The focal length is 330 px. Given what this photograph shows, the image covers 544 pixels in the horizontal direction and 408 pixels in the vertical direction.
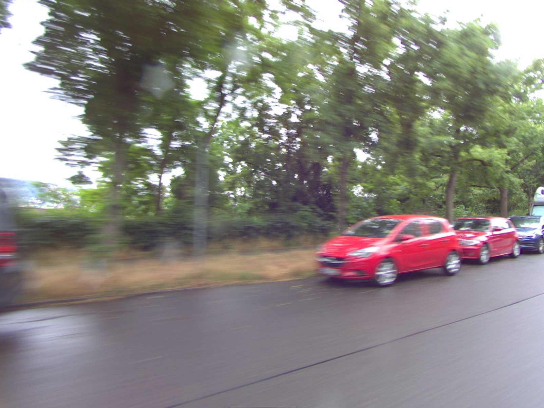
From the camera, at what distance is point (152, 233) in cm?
1098

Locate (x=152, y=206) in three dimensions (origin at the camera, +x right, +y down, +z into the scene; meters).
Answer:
(-5.97, 0.12, 16.52)

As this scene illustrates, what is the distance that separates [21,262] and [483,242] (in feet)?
38.5

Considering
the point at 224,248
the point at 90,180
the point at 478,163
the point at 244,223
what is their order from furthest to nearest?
the point at 478,163 > the point at 244,223 > the point at 224,248 > the point at 90,180

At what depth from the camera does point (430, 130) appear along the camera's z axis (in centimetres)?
1314

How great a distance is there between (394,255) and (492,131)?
11.2 metres

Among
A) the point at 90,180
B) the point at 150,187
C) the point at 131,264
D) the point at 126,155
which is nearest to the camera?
the point at 126,155

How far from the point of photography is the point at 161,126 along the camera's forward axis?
9.08 meters

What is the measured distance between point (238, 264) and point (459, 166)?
41.5 feet

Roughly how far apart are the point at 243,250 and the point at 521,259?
29.0ft

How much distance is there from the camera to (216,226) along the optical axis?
12.2m

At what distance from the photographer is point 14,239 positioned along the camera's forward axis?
3711 mm

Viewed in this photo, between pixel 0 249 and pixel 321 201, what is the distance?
603 inches

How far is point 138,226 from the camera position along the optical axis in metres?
10.7

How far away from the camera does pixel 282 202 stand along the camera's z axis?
18493mm

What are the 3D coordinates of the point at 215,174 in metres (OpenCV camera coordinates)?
(-2.74, -1.38, 16.13)

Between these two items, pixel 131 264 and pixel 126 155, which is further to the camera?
pixel 131 264

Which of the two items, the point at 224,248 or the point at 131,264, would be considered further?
the point at 224,248

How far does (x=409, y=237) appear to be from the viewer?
7646 mm

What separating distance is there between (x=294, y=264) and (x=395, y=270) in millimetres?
2420

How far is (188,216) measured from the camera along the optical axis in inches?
464

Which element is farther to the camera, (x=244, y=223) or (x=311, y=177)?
(x=311, y=177)

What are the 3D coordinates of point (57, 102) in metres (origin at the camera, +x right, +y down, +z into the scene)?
(-3.74, -1.71, 5.79)
